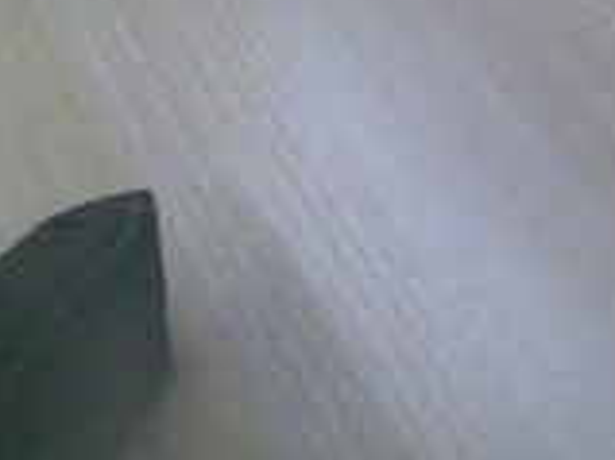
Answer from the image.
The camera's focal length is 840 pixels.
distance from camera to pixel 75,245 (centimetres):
8.2
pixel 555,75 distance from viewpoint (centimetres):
11.6
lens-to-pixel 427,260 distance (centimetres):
10.7
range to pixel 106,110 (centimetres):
12.4
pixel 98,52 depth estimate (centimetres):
12.9
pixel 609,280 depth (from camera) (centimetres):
10.2
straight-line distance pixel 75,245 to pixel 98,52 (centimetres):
5.6
